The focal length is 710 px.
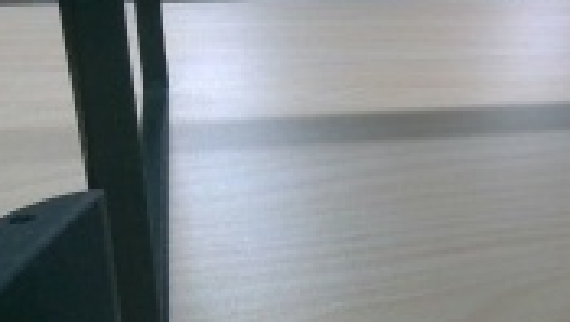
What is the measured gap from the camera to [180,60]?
1.276 ft

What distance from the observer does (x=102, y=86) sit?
144 millimetres

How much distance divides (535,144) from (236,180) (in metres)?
0.133

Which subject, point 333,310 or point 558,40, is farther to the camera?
point 558,40

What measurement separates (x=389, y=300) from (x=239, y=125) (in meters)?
0.131

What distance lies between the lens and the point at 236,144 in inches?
12.12

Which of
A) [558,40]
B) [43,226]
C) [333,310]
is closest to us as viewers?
[43,226]

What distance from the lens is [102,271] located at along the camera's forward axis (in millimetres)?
95

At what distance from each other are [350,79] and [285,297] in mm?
170

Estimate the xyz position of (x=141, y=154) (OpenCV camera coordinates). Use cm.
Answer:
(-2.9, -0.1, 15.4)

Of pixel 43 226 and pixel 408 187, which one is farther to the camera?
pixel 408 187

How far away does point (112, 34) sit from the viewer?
0.140 m

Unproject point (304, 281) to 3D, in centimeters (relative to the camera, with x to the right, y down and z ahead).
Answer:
(0.7, 3.9, 22.9)

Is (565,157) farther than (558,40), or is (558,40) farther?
(558,40)

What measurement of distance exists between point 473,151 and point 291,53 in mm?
137

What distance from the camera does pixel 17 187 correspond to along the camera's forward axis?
286 millimetres

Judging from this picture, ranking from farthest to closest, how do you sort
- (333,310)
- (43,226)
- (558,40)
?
(558,40) > (333,310) > (43,226)

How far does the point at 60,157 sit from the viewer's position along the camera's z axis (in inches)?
12.04

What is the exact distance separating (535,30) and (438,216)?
227mm

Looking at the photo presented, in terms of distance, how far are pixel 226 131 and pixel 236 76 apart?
5.9 cm

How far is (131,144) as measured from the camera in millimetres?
152

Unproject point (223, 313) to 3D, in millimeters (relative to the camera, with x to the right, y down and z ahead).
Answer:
(-18, 46, 216)

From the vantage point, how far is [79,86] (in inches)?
5.65
